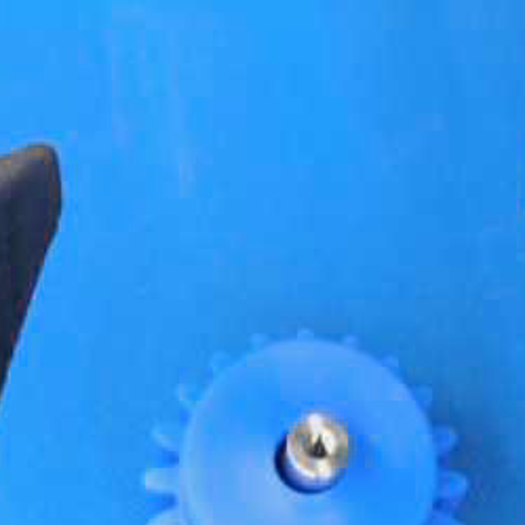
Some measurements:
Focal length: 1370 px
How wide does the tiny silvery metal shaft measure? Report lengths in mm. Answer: 12 mm
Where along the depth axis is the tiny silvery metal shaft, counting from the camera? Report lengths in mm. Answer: 253 mm
